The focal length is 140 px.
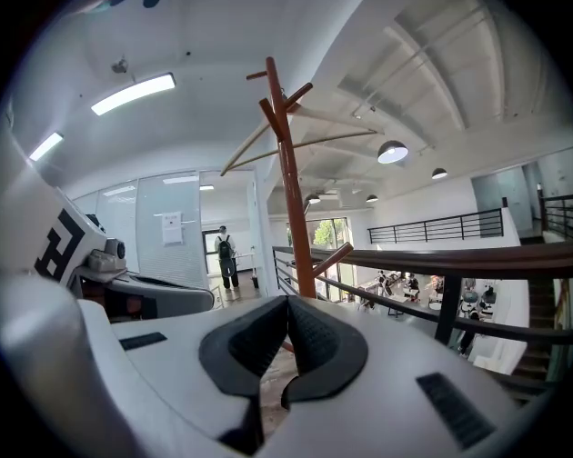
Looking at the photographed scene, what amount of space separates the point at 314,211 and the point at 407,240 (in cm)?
399.9

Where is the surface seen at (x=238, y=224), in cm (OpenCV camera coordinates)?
(-154.2, -16.1, 430.4)

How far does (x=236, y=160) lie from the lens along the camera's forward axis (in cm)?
36.8

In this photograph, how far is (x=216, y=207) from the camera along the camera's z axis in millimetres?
4108

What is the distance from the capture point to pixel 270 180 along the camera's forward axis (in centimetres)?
224.4

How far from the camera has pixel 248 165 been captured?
7.032ft

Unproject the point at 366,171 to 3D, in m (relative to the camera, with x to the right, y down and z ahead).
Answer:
(3.066, -2.207, 4.565)

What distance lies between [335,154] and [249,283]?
448.0 cm

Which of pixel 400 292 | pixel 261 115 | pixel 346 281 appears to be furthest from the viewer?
pixel 346 281

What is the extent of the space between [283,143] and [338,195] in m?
5.310

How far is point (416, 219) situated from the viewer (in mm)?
4065

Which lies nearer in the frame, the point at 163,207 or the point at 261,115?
the point at 163,207

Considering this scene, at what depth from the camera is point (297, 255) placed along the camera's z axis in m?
0.253

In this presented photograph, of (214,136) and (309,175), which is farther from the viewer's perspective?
(309,175)

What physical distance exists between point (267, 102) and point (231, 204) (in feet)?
14.592

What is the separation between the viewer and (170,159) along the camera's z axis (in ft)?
5.795

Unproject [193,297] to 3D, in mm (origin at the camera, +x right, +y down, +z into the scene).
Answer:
(-89, 66, 109)

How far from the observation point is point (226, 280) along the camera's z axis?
3383 mm

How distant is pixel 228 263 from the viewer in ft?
10.589

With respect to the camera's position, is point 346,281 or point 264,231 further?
point 346,281

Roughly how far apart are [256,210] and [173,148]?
6.173 ft

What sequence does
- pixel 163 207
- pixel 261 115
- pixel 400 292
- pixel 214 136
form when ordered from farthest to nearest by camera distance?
pixel 400 292
pixel 261 115
pixel 214 136
pixel 163 207

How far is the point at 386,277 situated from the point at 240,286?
5.641m
